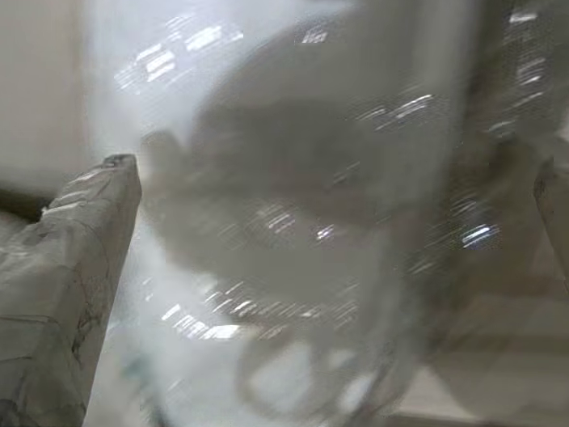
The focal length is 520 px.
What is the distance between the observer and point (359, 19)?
0.124 metres

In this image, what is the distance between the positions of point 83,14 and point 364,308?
0.407 feet

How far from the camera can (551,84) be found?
4.72 inches

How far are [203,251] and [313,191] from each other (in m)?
0.037

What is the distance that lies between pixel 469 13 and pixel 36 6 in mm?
131

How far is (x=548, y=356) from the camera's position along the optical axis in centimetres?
15.9

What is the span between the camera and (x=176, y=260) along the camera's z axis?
157 mm

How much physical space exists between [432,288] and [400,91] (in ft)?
0.214

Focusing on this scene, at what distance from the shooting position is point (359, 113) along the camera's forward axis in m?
0.137

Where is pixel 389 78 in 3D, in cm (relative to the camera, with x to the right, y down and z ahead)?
(2.7, -3.4, 13.0)

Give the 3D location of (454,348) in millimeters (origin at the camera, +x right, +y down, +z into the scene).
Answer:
(57, 45, 172)

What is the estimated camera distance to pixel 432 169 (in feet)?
0.462

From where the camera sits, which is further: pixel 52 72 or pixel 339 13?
pixel 52 72

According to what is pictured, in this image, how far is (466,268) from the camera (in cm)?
15.5

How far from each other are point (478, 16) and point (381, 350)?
4.17 inches

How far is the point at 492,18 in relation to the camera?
11.7 centimetres

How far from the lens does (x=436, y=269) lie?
15.9cm

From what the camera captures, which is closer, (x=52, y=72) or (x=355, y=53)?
(x=355, y=53)

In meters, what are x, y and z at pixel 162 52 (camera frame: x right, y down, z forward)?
(-0.034, -0.045, 0.146)

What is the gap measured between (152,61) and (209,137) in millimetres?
27
